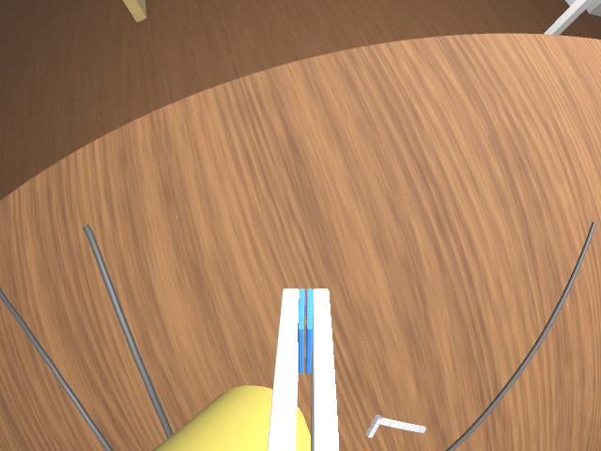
the hex key lateral position vs fingertips = 5 cm to the right.
the spot at pixel (x=501, y=75) from gripper fingertips = 23 cm.
the spot at pixel (x=201, y=243) L/R of the fingertips = Left.
